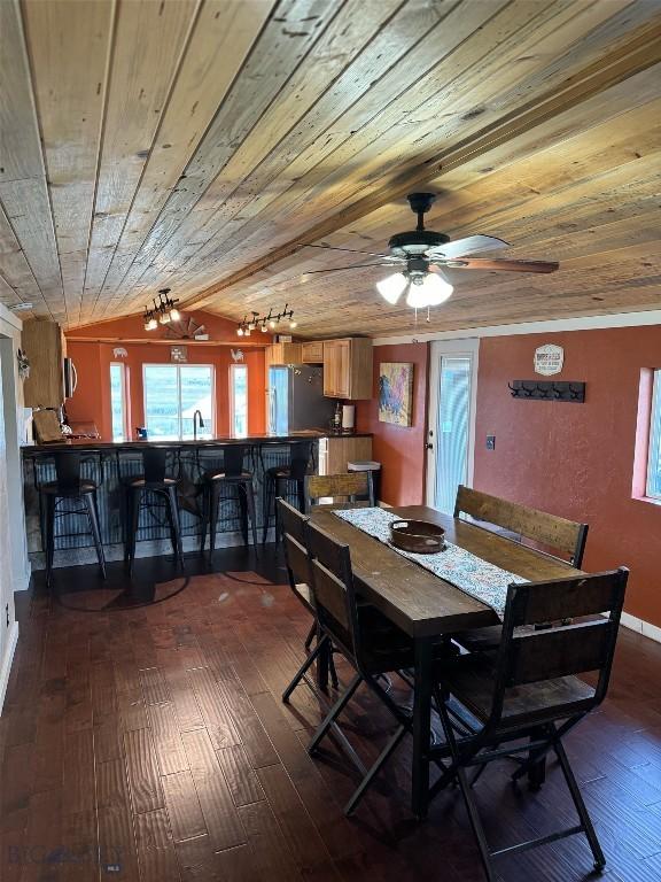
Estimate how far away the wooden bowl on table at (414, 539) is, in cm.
273.4
